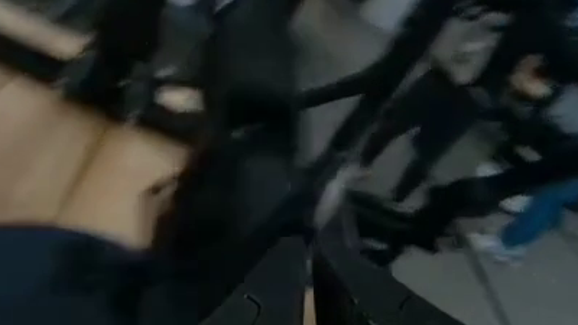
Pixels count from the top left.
Point x=490, y=276 is at a depth of 2867 mm.
Of point x=58, y=240 and point x=26, y=31, the one farther from the camera is point x=26, y=31.
Given point x=327, y=317 and point x=535, y=263, the farther one from the lens is point x=535, y=263.
distance from point x=114, y=146 to point x=58, y=240 is roughly 202 mm
The camera is separated from point x=114, y=146 by 641 mm.
